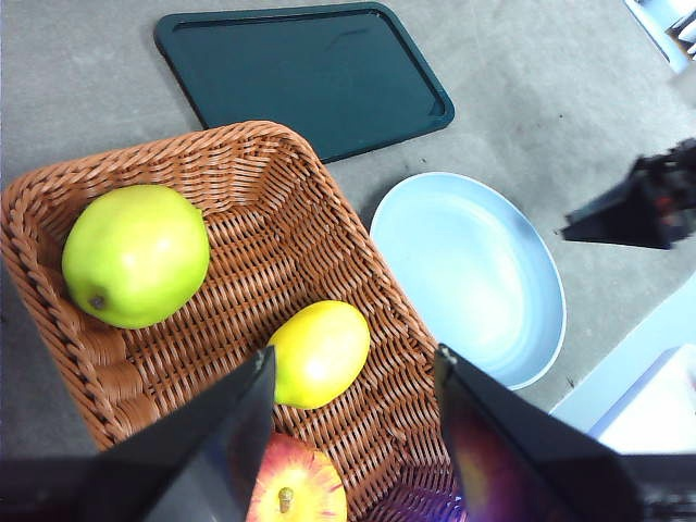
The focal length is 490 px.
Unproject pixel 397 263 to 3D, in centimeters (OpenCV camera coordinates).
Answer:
(3.6, 0.2, 42.4)

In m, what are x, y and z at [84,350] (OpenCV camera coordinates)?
(-0.131, 0.043, 0.239)

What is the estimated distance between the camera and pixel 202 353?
1.025 ft

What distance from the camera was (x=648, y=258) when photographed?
58.6cm

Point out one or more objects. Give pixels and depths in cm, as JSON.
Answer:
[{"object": "green apple", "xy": [135, 255], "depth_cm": 25.0}, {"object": "lemon", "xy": [318, 353], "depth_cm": 28.4}, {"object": "red-yellow apple", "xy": [297, 489], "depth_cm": 23.9}, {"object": "basket", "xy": [360, 262], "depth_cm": 33.9}]

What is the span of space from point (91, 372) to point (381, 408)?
19.0cm

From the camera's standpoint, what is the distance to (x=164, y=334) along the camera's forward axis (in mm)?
305

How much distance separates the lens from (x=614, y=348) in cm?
50.0

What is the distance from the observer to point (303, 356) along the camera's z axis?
11.08 inches

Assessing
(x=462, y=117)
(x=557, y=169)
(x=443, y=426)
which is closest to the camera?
(x=443, y=426)

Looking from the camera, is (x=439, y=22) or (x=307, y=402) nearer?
(x=307, y=402)

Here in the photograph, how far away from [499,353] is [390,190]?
171 millimetres

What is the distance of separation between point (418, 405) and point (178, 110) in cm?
28.9

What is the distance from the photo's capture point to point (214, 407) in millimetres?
96

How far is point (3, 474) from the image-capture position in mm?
55

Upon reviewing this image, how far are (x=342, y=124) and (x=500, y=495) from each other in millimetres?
404

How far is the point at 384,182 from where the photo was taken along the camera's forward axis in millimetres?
456

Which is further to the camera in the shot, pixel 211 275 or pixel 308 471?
pixel 211 275
